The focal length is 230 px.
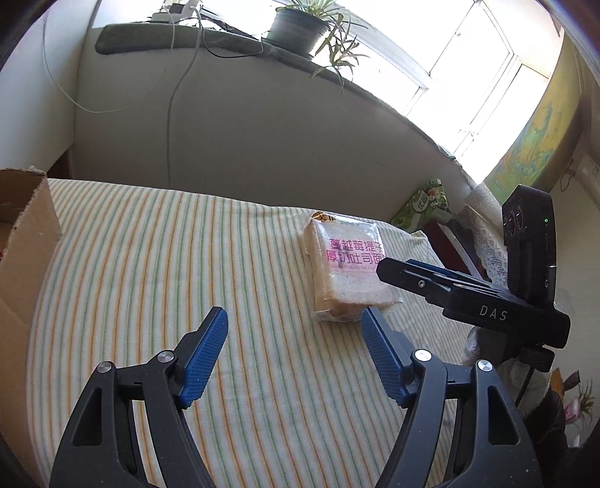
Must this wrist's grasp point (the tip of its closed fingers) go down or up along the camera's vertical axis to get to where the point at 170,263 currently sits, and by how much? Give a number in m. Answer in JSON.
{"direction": "up", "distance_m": 0.023}

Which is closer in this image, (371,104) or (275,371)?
(275,371)

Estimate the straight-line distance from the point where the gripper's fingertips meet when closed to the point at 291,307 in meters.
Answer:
0.072

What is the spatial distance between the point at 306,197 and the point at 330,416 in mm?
649

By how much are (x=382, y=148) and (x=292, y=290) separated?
0.623 m

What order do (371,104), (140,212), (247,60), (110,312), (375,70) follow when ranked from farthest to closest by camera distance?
(375,70), (371,104), (247,60), (140,212), (110,312)

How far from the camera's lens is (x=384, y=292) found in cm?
20.7

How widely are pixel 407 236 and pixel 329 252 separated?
23.9 centimetres

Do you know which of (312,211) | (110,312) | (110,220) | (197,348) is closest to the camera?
(197,348)

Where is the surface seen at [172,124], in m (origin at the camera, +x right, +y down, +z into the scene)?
(-0.288, -0.291, 0.428)

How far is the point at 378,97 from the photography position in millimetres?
515

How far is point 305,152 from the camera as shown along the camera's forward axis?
594 mm

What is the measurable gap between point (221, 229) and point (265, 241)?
47 millimetres

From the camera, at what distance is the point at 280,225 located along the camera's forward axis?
0.867 ft

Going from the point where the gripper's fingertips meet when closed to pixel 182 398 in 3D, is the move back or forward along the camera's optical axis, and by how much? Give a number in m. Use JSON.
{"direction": "back", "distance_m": 0.073}

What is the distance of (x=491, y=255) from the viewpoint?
87.2 centimetres

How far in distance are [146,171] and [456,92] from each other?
2025 millimetres

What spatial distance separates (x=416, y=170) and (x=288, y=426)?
875 millimetres

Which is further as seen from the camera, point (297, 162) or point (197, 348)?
point (297, 162)

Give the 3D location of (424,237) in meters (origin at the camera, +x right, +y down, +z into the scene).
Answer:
(0.258, -0.025, 0.412)

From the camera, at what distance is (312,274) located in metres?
0.231

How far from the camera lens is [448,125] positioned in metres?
1.411

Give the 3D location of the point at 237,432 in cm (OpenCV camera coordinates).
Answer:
(-3.8, 12.0, 11.3)

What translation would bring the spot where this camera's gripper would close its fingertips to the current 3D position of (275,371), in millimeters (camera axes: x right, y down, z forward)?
(-14, 56, 25)

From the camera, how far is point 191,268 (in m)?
0.181

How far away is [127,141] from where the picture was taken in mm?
412

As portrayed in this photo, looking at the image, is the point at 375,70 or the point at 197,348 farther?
the point at 375,70
